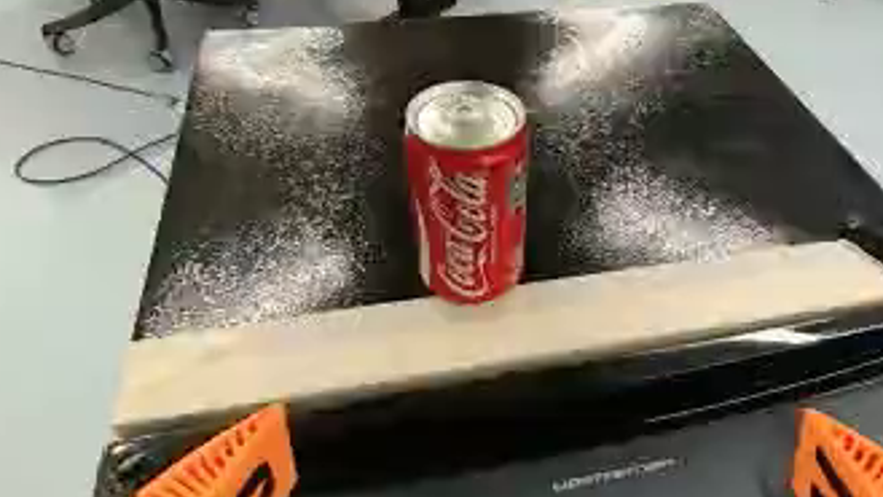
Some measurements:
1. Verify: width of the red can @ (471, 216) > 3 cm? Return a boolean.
true
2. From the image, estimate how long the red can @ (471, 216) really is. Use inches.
I'd guess 4.4 in.
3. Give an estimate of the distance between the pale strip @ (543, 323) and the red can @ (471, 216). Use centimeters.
That's roughly 7.5 cm.
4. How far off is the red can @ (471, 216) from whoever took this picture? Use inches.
The red can @ (471, 216) sits about 11.9 in away.
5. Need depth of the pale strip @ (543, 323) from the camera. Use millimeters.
It's about 343 mm away.
